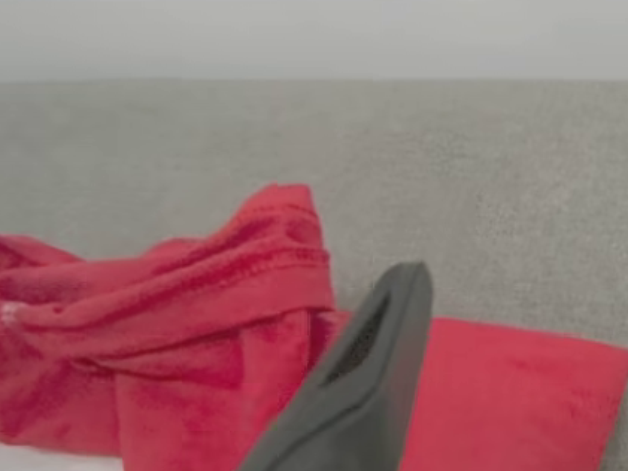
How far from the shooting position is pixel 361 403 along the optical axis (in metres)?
0.088

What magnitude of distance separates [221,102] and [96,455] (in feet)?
0.900

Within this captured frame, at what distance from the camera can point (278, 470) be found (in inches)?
3.19

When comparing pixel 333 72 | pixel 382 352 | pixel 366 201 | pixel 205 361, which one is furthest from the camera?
pixel 333 72

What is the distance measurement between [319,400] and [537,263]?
0.220m

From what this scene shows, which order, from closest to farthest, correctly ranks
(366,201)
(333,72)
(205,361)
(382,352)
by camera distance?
(382,352) → (205,361) → (366,201) → (333,72)

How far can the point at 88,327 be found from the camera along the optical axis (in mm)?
241

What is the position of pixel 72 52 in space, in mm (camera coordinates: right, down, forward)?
(-225, -179, 809)

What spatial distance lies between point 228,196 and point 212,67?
397mm

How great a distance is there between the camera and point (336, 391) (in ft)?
0.291

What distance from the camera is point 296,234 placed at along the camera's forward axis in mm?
232

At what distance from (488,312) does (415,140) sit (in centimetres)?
13.6

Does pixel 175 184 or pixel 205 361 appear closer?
pixel 205 361

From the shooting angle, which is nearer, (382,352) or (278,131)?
(382,352)

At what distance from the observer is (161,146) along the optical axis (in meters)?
0.451

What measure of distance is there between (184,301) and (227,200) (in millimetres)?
156

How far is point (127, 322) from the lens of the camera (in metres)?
0.238

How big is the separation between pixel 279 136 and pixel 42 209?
4.60 inches

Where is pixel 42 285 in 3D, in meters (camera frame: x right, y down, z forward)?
(-0.074, 0.013, 0.250)

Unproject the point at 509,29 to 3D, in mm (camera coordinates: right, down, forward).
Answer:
(158, -174, 604)

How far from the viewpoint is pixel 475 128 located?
387 mm

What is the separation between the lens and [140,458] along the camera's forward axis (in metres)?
0.236

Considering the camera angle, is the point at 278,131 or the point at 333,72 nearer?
the point at 278,131
